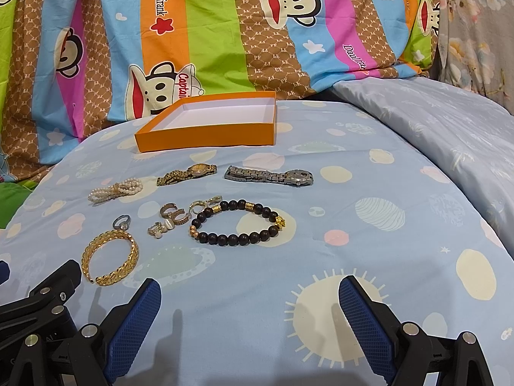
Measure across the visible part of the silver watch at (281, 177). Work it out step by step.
Physical size ≈ 9.4 cm
Endpoints: (225, 174), (312, 179)
Size in the image = sqrt((312 - 225)^2 + (179 - 174)^2) = 87 px
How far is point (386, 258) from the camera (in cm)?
15.7
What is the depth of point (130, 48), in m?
0.460
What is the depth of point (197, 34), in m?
0.502
